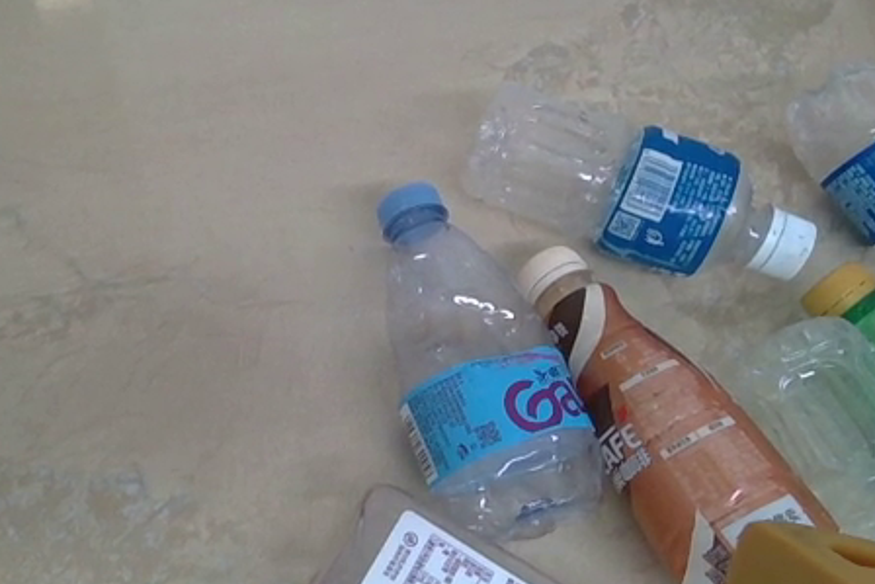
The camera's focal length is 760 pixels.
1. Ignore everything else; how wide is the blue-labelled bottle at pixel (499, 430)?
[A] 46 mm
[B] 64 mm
B
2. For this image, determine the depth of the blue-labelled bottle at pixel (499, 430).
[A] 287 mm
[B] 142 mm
A
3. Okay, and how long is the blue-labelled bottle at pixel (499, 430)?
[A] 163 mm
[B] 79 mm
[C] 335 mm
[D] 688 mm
A
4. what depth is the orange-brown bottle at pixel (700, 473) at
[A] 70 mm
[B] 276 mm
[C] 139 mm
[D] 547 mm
B
